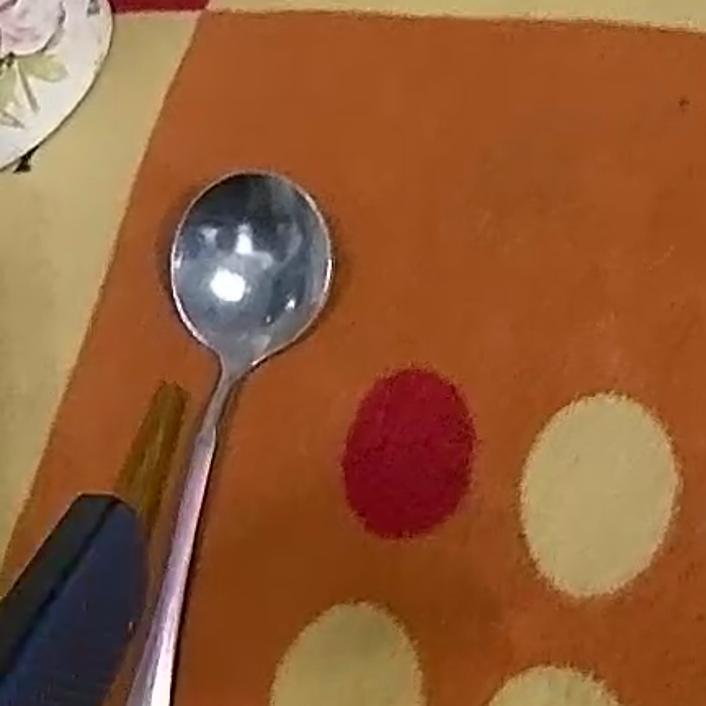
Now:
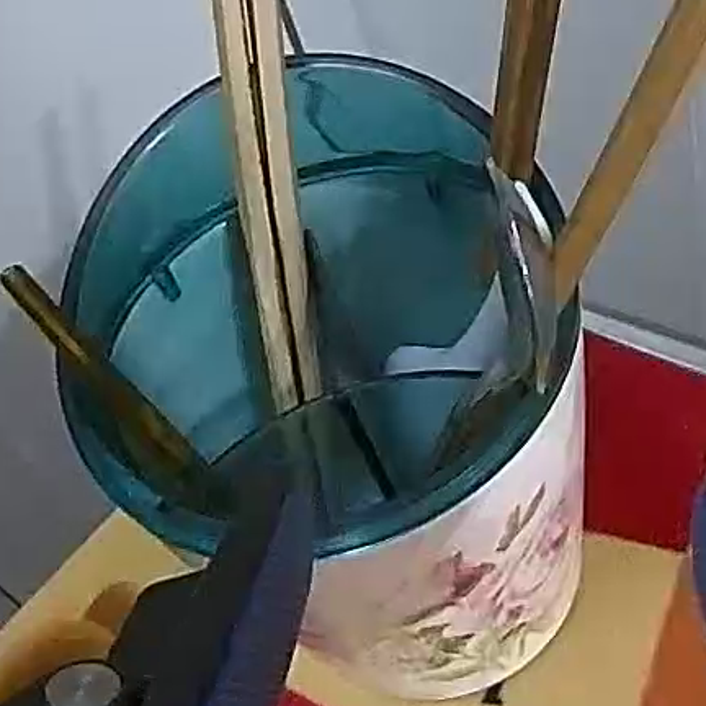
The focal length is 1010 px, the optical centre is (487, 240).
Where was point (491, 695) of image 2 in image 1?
[21, 164]
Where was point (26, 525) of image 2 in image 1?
out of view
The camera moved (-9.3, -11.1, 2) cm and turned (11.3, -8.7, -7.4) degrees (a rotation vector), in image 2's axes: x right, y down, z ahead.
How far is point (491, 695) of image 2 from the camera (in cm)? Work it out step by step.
Match in image 1: (21, 164)
Lens distortion: too large to triangulate
Estimated depth ≈ 26.6 cm
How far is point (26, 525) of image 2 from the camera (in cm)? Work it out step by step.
Match in image 1: out of view, so can't triangulate
Estimated depth ≈ 68.2 cm
